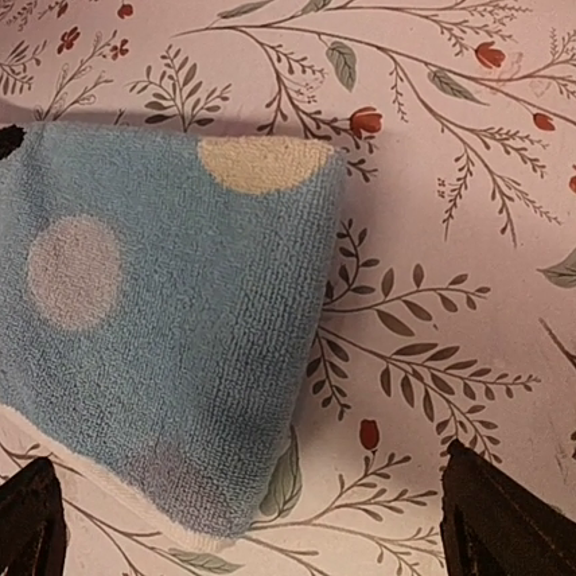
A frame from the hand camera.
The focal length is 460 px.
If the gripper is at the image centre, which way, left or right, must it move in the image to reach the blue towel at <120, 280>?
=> left
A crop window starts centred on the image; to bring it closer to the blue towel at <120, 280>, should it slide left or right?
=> left
